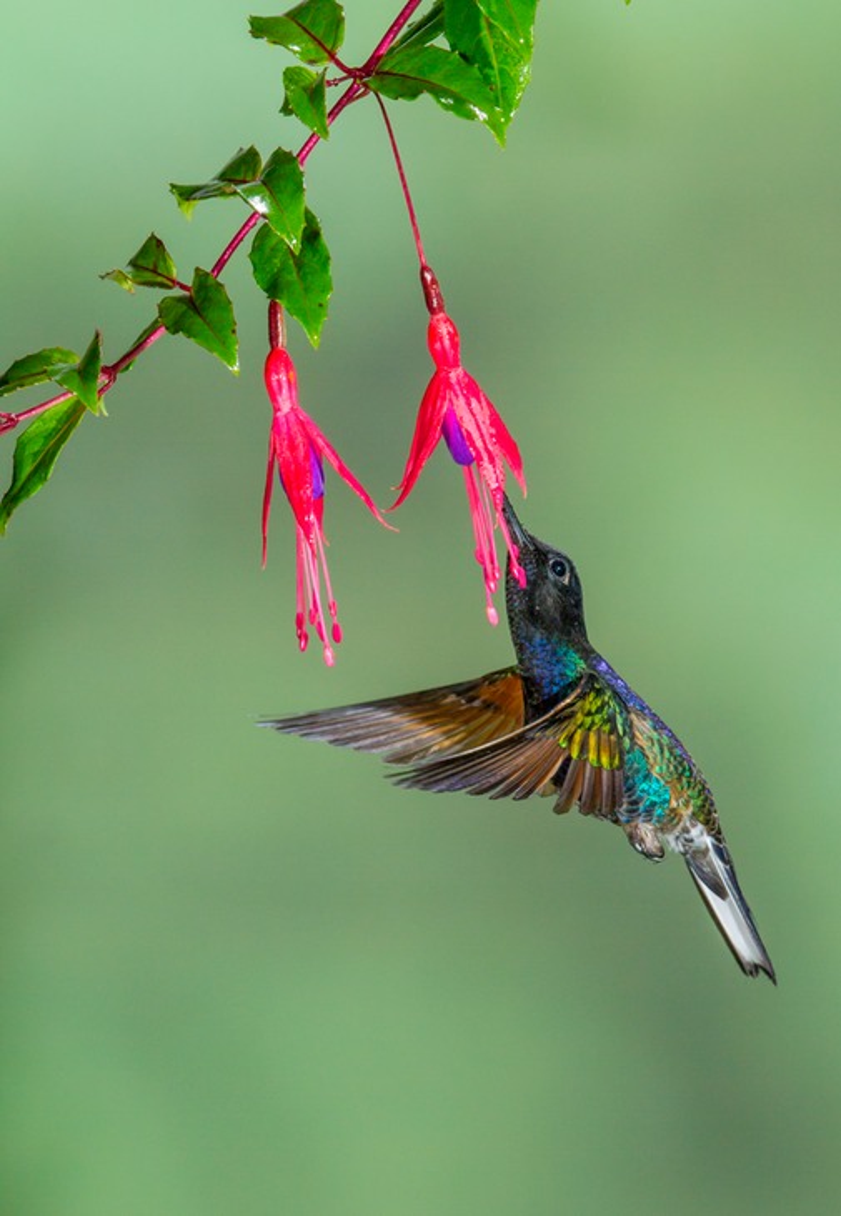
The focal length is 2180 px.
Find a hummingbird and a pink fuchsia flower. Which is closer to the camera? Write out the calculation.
Hummingbird: at (557, 738), depth ≈ 47.3 cm
Pink fuchsia flower: at (303, 497), depth ≈ 39.3 cm
Comparison: 39.3 < 47.3
Answer: pink fuchsia flower
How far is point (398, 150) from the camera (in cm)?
69.7
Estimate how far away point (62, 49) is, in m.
0.679
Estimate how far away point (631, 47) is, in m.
0.710
